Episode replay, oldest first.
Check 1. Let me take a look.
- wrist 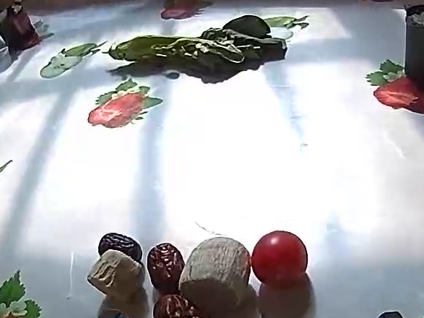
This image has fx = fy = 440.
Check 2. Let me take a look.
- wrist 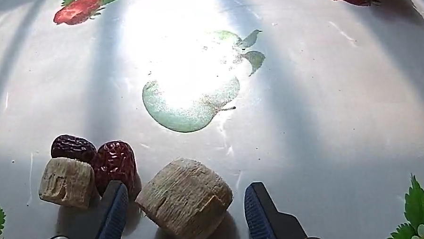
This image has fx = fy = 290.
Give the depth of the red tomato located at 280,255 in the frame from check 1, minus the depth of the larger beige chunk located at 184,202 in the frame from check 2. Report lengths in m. 0.116
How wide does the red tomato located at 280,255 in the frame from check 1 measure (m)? 0.029
